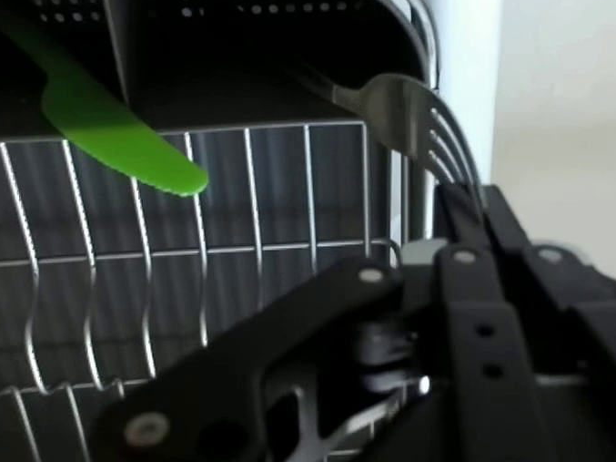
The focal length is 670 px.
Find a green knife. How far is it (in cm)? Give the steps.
Pixel: (113, 126)
Endpoints: (55, 128), (97, 80)
Apparent size = sqrt((97 - 55)^2 + (128 - 80)^2) = 64 px
Physical size: about 2.3 cm
Distance from the camera = focal length * physical size / apparent size = 670 * 2.3 / 64 = 24.1 cm
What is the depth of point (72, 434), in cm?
42.6
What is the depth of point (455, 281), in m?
0.119
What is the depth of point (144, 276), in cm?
37.6
